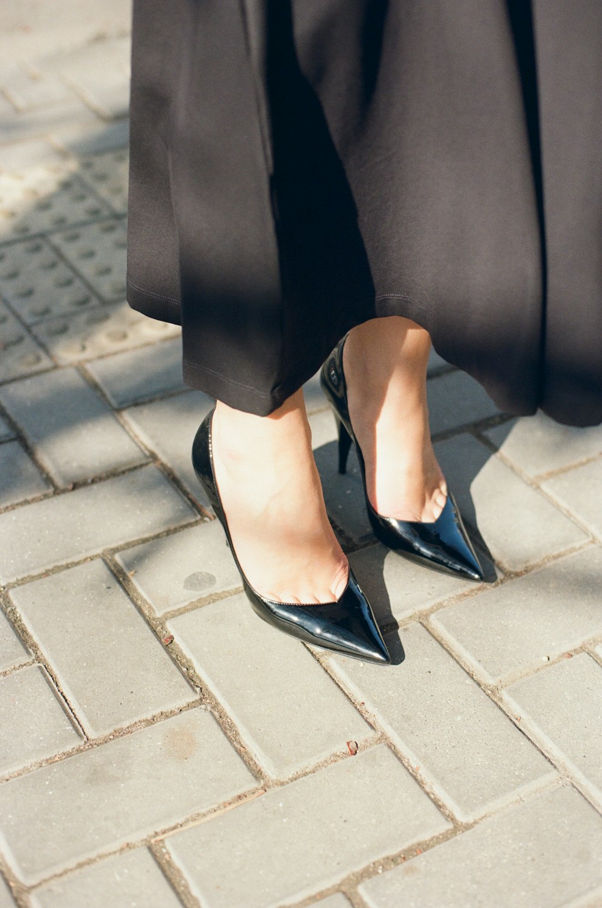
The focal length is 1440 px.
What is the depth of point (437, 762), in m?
1.044
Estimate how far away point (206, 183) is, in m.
0.938
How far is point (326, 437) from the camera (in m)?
1.352
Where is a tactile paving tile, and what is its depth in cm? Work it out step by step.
Pixel: (100, 333)
Edge pixels: (40, 339), (176, 326)
Span in pixels = √((176 − 40)² + (339 − 326)²) = 137 px
Real span ≈ 14.2 cm
Distance = focal length × real span / span in pixels = 1440 × 14.2 / 137 = 149.3 cm
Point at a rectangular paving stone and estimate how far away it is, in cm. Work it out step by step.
Pixel: (446, 725)
Edge pixels: (337, 657), (524, 791)
Span in pixels = √((524 − 337)² + (791 − 657)²) = 230 px
Real span ≈ 17.0 cm
Distance = focal length × real span / span in pixels = 1440 × 17.0 / 230 = 106.4 cm
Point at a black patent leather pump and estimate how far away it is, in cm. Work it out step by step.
Pixel: (291, 618)
Edge pixels: (192, 443), (380, 663)
Span in pixels = √((380 − 192)² + (663 − 443)²) = 289 px
Real span ≈ 22.1 cm
Distance = focal length × real span / span in pixels = 1440 × 22.1 / 289 = 110.1 cm
